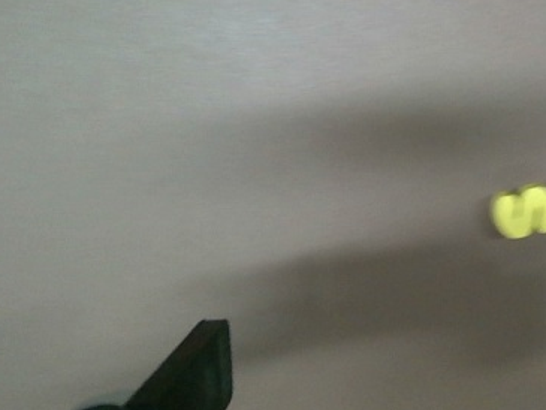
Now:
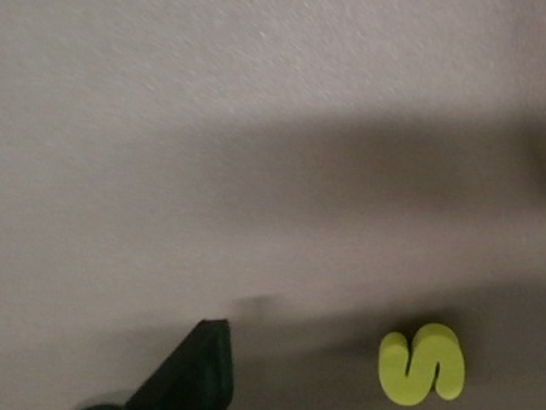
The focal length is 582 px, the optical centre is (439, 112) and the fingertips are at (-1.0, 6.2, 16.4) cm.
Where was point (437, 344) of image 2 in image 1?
[536, 193]
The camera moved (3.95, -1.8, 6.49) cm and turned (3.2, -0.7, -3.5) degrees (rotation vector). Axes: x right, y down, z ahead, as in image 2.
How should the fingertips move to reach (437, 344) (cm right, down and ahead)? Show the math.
Match in image 1: (536, 193)
Lens distortion: small
Corrected for the turn = (536, 193) rotated by (-3.2, 0.7, 3.5) degrees = (538, 233)
Disparity in y = 233 - 344 = -111 px
Pixels from centre = 233 - 112 = 121 px
Depth = (focal length * move down - pixels from centre * move ahead) / disparity = (582 * (-1.8) - 121 * 6.49) / (-111) = (-1047.6 - 785.29) / (-111) = -1832.89 / (-111) = 16.5 cm
Right of the camera = (x - centre x) * depth / focal length = (437 - 439) * 16.5 / 582 = -0.1 cm
Down from the camera = (y - centre y) * depth / focal length = (344 - 112) * 16.5 / 582 = 6.6 cm
From the fingertips = (right, down, depth) - fingertips = (-0.1, 6.6, 16.5) - (-1.0, 6.2, 16.4) = (0.9, 0.4, 0.1) cm
Between the fingers? yes
